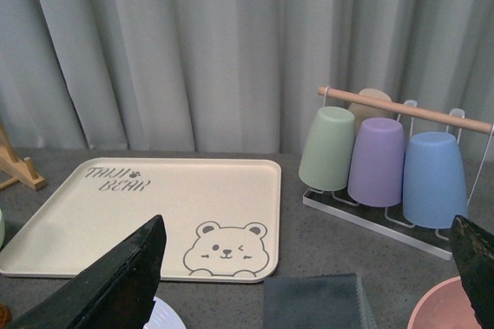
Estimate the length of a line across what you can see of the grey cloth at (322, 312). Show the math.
Actual span ≈ 12.0 cm
Opposite edges: (264, 312), (371, 312)
Apparent span = 371 - 264 = 107 px
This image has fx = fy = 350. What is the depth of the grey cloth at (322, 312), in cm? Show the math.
Depth = focal length × actual span / apparent span = 350 × 12.0 / 107 = 39.3 cm
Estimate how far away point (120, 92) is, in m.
0.673
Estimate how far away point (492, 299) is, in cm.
8.3
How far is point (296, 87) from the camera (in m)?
0.657
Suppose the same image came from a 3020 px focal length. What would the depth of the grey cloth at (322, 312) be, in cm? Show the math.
Depth = focal length × actual span / apparent span = 3020 × 12.0 / 107 = 338.7 cm
